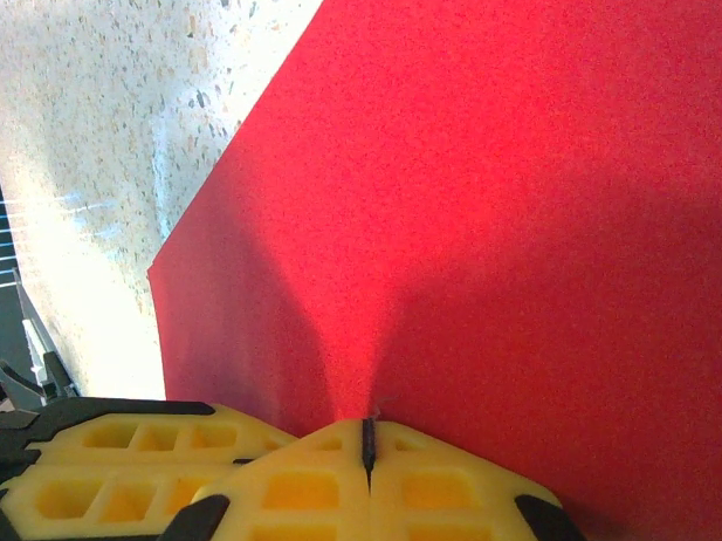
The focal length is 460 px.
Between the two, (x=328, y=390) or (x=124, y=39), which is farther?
(x=124, y=39)

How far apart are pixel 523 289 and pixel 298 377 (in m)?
0.07

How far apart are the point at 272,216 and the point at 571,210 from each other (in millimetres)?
69

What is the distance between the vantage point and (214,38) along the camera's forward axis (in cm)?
11.1

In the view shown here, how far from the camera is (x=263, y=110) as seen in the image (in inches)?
3.99

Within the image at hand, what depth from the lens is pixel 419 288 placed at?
0.255ft

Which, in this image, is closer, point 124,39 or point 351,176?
point 351,176

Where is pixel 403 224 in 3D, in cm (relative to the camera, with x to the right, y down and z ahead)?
(0.7, -0.8, 7.8)

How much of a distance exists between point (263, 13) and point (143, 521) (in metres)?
0.10

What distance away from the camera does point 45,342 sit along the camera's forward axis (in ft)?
1.66

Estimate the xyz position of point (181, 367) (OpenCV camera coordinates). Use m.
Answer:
(-0.070, 0.038, 0.178)

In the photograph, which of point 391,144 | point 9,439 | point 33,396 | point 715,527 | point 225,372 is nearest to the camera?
point 715,527

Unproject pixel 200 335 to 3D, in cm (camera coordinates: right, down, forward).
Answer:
(-5.4, 2.2, 15.6)

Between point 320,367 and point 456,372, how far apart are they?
39mm

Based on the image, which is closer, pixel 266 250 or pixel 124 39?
pixel 266 250

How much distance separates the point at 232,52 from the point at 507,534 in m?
0.11

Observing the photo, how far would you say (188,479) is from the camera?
0.300 ft

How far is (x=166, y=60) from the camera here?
133 mm

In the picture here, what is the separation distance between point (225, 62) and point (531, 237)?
8.6 centimetres

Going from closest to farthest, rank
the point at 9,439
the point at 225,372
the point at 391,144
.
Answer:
the point at 391,144
the point at 9,439
the point at 225,372

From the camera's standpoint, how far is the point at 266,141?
0.10 metres

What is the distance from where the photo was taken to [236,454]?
103mm

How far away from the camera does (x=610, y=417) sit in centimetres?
5.8
